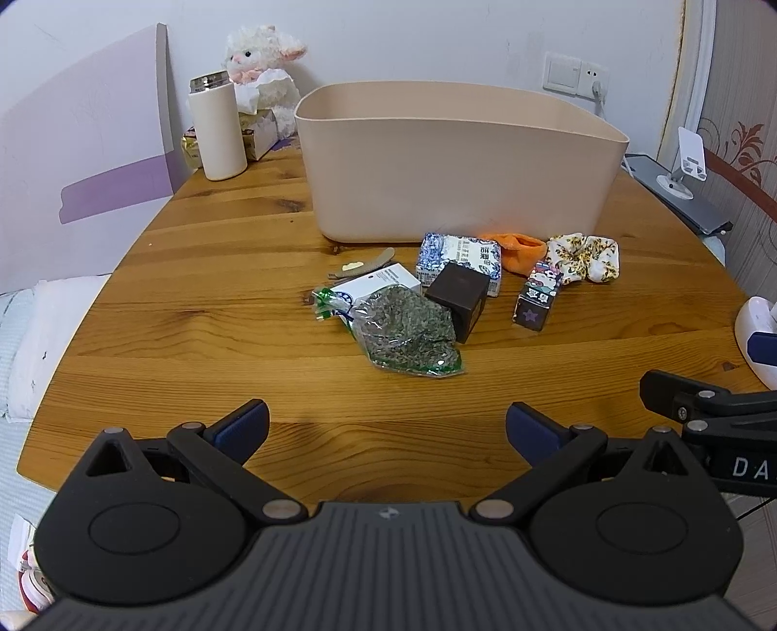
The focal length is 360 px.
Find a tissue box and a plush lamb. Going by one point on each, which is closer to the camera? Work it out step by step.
Tissue box: at (481, 255), depth ≈ 26.7 cm
Plush lamb: at (257, 53), depth ≈ 46.3 cm
Compare the depths: 26.7 < 46.3
Closer to the camera: tissue box
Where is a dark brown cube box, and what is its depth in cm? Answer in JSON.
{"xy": [460, 288], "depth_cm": 22.8}
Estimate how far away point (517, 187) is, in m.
0.262
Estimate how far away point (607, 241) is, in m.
0.281
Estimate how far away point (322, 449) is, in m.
0.184
